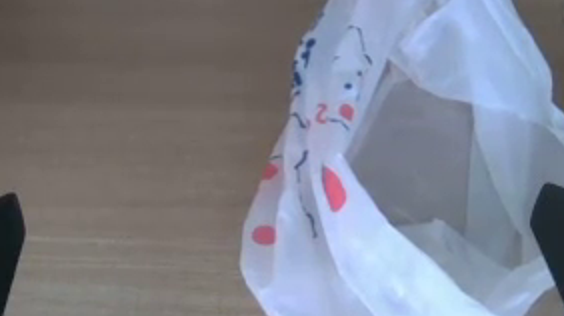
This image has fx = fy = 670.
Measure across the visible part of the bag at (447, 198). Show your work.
True span ≈ 23.2 cm
Edges: (303, 38), (536, 296)
Apparent span = √((536 - 303)² + (296 - 38)²) = 348 px
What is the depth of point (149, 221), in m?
0.491
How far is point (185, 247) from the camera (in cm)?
47.8
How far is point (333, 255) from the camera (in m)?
0.410
